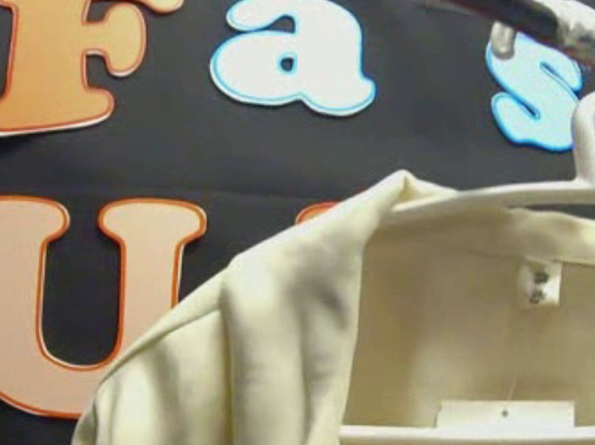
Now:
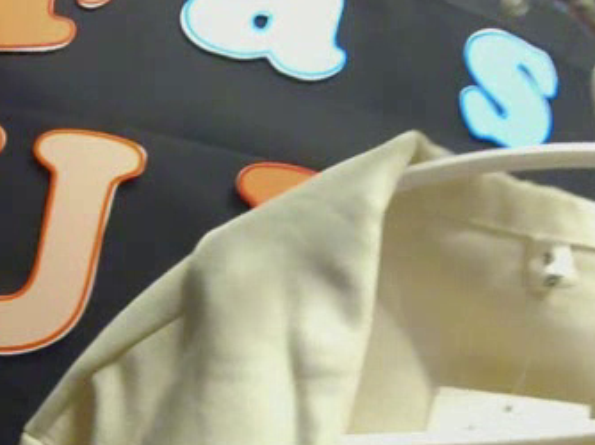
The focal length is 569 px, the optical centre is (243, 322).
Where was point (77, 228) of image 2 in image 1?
[153, 293]
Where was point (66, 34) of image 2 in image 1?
[106, 105]
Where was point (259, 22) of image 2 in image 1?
[285, 65]
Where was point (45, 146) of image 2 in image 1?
[108, 219]
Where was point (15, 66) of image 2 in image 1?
[63, 143]
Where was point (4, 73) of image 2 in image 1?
[54, 152]
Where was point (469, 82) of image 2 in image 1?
[497, 89]
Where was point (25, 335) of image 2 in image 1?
hidden
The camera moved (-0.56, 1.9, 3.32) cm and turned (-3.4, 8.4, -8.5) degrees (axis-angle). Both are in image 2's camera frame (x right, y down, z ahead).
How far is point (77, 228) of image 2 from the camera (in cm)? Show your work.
Match in image 1: (153, 293)
Lens distortion: too large to triangulate
Depth ~ 66.4 cm
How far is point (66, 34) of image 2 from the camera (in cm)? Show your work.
Match in image 1: (106, 105)
Lens distortion: too large to triangulate
Depth ~ 64.7 cm
